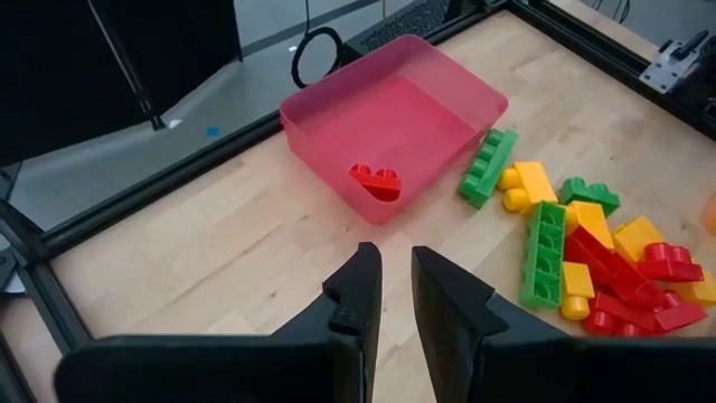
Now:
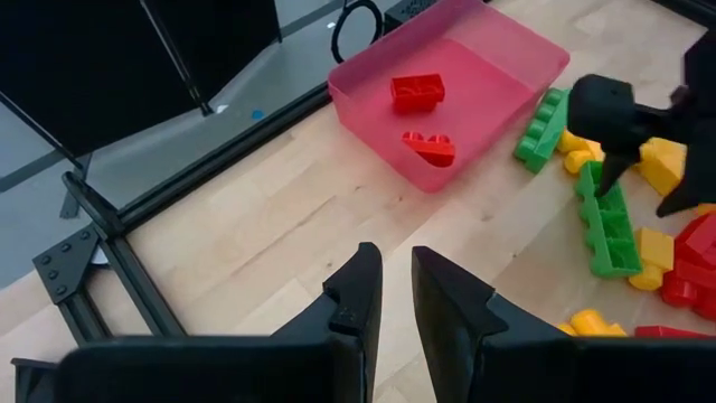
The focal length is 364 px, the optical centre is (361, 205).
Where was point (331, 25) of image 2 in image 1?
[293, 48]
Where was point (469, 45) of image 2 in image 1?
[419, 83]
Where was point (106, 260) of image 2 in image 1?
[23, 288]
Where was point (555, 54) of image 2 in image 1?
[496, 98]
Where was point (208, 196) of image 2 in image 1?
[148, 221]
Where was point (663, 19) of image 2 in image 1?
[588, 74]
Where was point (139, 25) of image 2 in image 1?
[88, 32]
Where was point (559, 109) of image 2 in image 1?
[499, 149]
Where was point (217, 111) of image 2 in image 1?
[170, 126]
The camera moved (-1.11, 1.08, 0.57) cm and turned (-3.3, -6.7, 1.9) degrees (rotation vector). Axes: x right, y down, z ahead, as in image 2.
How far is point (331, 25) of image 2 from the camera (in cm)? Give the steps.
Match in image 1: (293, 48)
Lens distortion: small
Corrected for the turn = (293, 48) rotated by (3.3, 6.7, -1.9) degrees = (330, 27)
Shift in y = 27 − 25 = 2 px, too small to triangulate
Estimated depth ≈ 194.8 cm
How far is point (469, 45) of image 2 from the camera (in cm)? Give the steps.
Match in image 1: (419, 83)
Lens distortion: small
Corrected for the turn = (419, 83) rotated by (3.3, 6.7, -1.9) degrees = (461, 53)
Shift in x = 461 − 469 = -8 px, too small to triangulate
Estimated depth ≈ 53.4 cm
